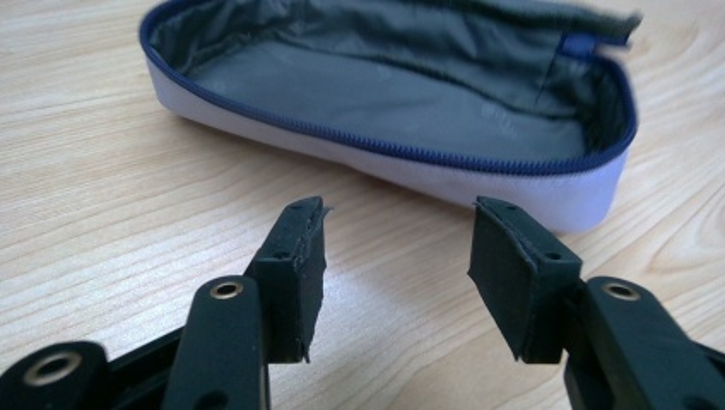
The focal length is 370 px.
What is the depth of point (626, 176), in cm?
18.2
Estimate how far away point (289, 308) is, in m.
0.073
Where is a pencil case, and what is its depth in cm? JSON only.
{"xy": [402, 103], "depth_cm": 19.9}
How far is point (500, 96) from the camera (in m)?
0.206
